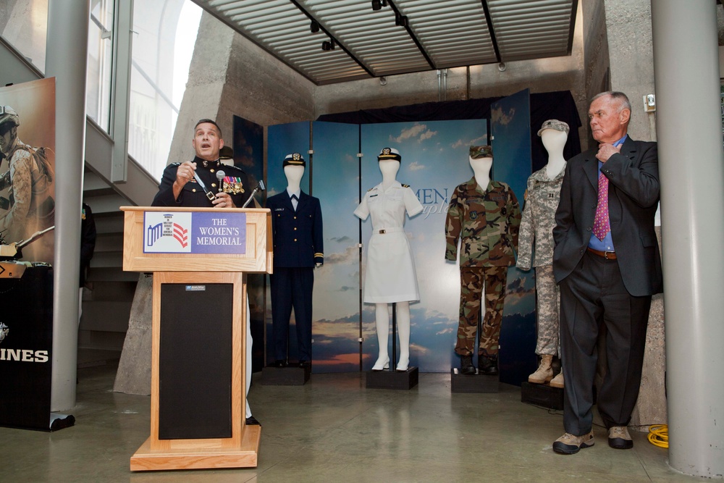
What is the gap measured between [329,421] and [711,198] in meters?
2.40

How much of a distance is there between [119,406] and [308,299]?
1.87 meters

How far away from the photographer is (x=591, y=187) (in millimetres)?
2828

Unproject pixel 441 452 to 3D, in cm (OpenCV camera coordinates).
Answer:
(39, 105, 278)

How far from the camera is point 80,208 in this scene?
12.5ft

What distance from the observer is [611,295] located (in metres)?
2.71

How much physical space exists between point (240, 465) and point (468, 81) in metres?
6.48

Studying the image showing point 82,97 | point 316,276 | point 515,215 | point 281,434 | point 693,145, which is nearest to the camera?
point 693,145

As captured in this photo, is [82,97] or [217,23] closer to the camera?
[82,97]

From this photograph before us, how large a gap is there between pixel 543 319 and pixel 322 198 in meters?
2.60

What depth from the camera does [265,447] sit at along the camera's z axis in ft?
9.41

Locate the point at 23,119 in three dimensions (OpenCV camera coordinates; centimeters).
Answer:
(-211, -76, 349)

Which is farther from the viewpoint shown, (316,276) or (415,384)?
(316,276)

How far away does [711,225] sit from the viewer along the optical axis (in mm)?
2463

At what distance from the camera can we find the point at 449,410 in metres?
3.78

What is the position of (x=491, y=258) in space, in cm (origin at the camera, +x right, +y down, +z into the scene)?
(105, 13, 452)

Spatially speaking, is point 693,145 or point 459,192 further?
point 459,192

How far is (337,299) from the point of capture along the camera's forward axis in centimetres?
565

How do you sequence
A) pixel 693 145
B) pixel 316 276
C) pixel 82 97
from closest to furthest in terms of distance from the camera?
1. pixel 693 145
2. pixel 82 97
3. pixel 316 276

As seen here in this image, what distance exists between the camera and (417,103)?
7.79 meters

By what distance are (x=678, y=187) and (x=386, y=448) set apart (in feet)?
6.13

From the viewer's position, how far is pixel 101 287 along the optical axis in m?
7.07

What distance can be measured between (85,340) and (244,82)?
3739mm
